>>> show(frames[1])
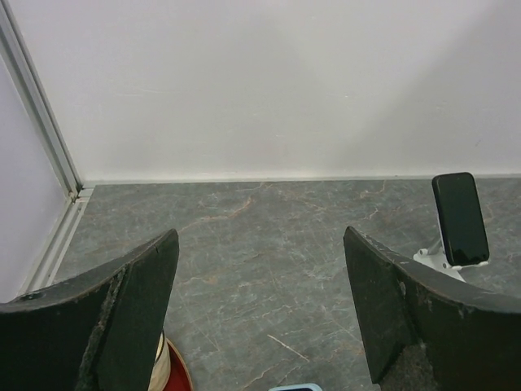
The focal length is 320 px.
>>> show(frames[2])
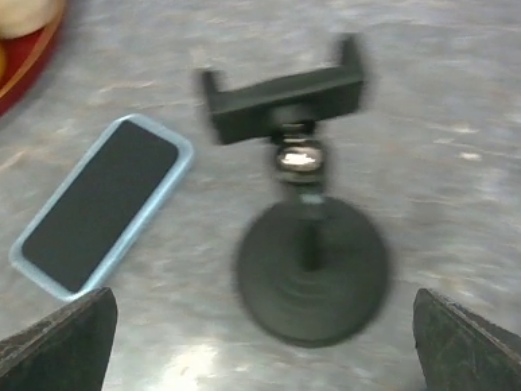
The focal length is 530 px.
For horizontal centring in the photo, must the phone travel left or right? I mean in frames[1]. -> Left.
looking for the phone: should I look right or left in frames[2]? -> Left.
